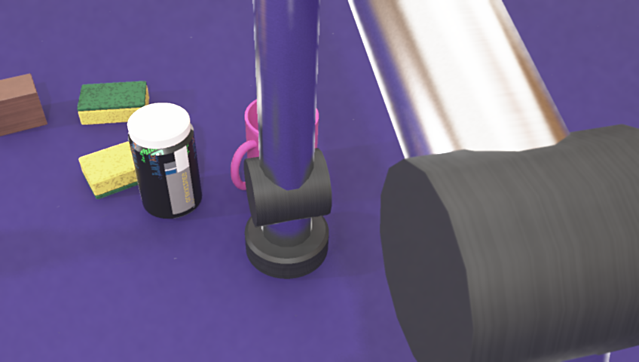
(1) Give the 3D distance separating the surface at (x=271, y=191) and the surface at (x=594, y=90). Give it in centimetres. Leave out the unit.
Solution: 63.6
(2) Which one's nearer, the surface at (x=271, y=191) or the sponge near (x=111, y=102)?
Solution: surface at (x=271, y=191)
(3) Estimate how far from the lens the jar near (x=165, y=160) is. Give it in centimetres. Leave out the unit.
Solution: 71.0
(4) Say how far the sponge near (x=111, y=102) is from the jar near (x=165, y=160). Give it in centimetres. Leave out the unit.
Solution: 24.4
